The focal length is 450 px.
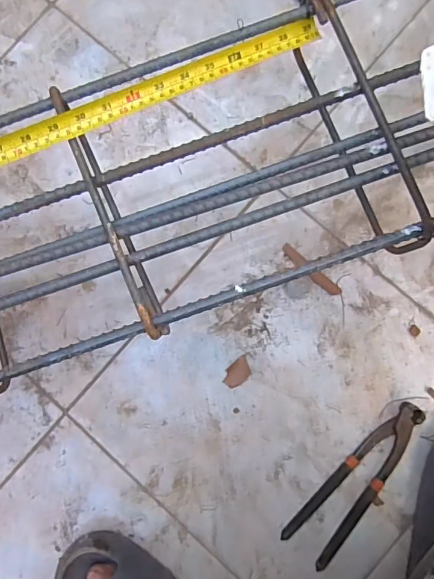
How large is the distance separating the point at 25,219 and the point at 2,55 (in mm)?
243

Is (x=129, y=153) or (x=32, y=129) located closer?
(x=32, y=129)

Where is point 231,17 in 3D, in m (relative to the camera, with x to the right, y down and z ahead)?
(0.019, -0.381, 0.610)

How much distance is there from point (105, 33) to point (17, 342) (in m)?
0.444

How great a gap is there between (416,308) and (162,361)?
1.078ft

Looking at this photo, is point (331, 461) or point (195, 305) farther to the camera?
point (331, 461)

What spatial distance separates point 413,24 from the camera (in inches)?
24.15

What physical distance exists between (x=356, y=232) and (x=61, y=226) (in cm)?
38.8

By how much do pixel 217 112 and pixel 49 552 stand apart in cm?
60.5

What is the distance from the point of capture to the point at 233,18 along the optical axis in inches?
23.96

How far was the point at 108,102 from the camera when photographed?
1.268ft

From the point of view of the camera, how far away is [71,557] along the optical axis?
0.529m

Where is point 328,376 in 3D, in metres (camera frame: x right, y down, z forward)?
(0.138, 0.107, 0.585)

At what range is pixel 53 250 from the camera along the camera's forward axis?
38.8 cm

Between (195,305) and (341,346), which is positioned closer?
(195,305)

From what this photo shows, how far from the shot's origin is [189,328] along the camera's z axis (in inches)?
23.04

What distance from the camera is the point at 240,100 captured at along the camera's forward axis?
60.1 cm

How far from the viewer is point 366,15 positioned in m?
0.615

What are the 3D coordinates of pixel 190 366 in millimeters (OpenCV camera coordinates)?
(-36, 98, 583)

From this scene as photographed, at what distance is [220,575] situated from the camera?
1.875 feet

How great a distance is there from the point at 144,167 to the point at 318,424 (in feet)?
1.261
